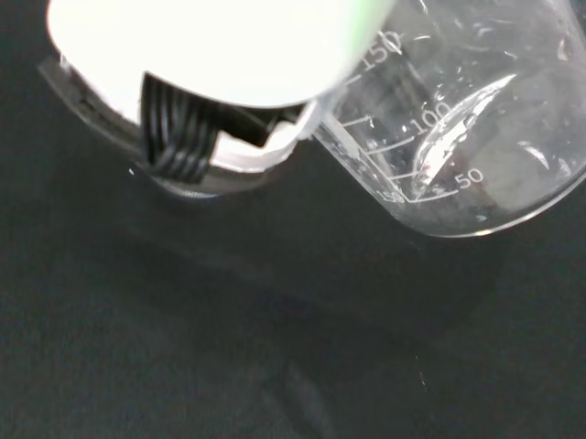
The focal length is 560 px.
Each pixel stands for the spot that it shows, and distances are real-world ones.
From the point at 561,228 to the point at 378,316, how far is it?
105 millimetres

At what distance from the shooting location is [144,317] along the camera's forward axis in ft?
0.929

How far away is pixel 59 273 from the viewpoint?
288 mm

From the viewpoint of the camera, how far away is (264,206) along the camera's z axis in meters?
0.293

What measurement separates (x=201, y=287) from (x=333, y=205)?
0.264ft

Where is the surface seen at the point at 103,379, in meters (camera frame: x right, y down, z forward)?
(-0.094, 0.078, 0.278)

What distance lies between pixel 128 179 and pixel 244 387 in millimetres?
123

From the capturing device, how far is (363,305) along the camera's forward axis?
0.284 meters

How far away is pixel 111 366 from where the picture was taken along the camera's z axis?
279 millimetres

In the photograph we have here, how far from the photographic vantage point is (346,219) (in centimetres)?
29.2

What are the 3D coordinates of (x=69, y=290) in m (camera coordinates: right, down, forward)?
(-0.115, 0.036, 0.286)

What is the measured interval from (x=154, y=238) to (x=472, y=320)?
0.167m

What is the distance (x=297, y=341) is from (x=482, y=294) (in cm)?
9.6

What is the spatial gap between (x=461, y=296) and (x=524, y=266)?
0.036 m

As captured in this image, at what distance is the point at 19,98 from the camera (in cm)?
30.4

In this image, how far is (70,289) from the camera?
0.286m

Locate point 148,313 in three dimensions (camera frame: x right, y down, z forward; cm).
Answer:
(-7.4, 4.7, 28.4)

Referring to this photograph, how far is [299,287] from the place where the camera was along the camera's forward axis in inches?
11.24
